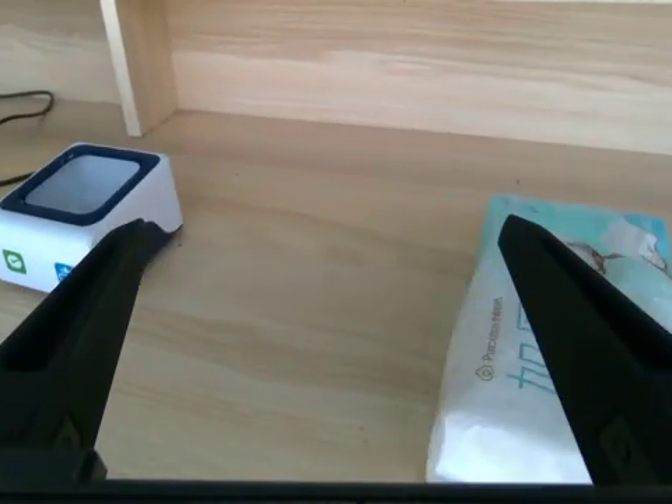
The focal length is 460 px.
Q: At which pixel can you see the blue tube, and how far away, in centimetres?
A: This image doesn't seem to have a blue tube in it.
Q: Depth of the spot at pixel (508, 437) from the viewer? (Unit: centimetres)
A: 18.5 cm.
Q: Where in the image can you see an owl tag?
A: I can't answer that: there isn't an owl tag in the photo.
